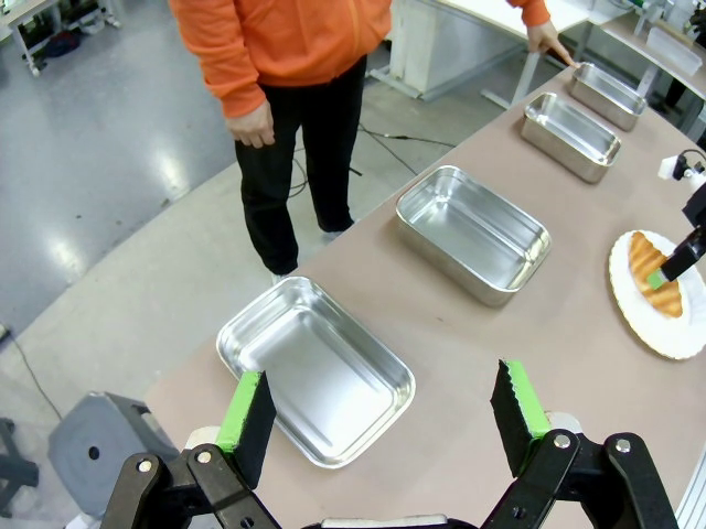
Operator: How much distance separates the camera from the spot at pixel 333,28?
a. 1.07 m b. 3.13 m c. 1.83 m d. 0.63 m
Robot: d
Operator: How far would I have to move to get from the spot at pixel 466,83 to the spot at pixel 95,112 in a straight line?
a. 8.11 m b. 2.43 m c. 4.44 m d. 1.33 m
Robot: b
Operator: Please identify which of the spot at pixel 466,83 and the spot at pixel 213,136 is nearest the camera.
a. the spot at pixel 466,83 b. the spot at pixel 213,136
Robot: b
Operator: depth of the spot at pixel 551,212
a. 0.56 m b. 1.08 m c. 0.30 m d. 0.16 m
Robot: a
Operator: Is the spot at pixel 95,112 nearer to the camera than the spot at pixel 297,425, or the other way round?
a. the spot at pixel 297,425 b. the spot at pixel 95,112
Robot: a
